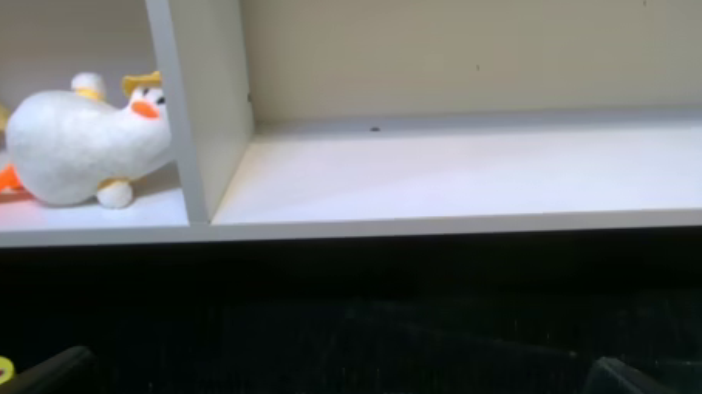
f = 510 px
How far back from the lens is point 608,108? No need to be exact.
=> 47 centimeters
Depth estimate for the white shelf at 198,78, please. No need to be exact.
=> 30 centimeters
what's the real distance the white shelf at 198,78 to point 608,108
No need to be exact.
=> 37 centimeters
